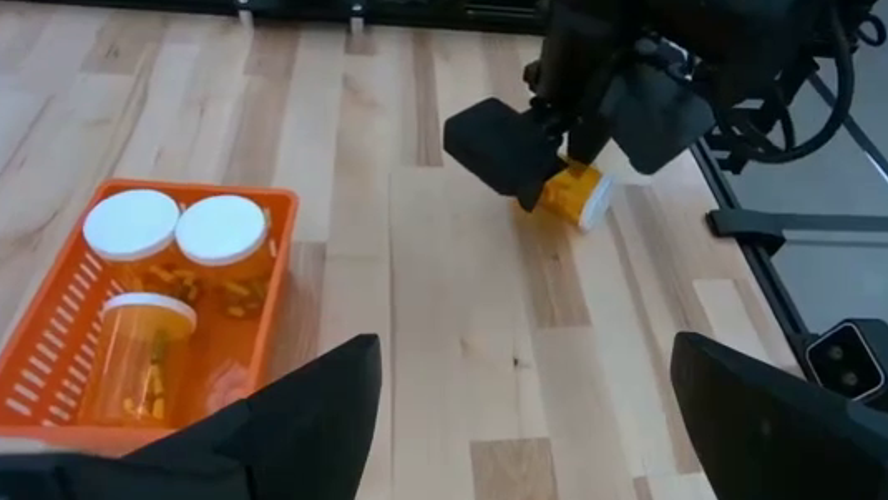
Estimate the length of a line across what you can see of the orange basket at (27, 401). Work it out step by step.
True span ≈ 11.5 cm
Edges: (35, 297), (271, 336)
Span in the image = √((271 - 35)² + (336 - 297)²) = 239 px
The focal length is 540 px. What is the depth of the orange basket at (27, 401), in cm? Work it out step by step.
Distance from the camera = focal length × true span / span in the image = 540 × 11.5 / 239 = 26.0 cm
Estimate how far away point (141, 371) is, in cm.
27.7
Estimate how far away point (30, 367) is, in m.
0.248
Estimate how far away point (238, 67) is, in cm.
48.7
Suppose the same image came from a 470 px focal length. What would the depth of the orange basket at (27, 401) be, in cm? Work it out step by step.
Distance from the camera = focal length × true span / span in the image = 470 × 11.5 / 239 = 22.6 cm
